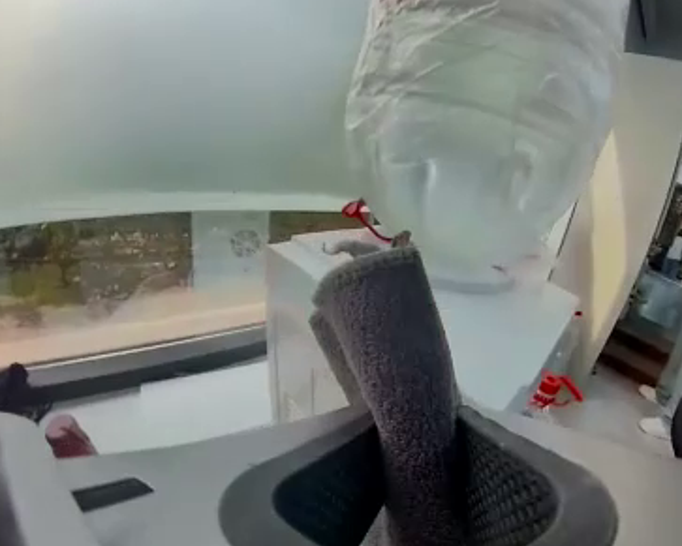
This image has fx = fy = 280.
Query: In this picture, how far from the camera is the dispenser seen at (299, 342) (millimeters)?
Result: approximately 285 millimeters
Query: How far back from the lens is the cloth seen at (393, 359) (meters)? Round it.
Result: approximately 0.08 meters
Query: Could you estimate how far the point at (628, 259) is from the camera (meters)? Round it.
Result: approximately 0.89 meters
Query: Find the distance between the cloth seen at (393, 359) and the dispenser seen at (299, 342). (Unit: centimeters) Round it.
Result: approximately 22 centimeters
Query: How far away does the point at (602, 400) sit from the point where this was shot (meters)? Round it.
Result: approximately 1.08 meters
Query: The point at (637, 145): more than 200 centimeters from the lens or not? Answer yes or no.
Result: no
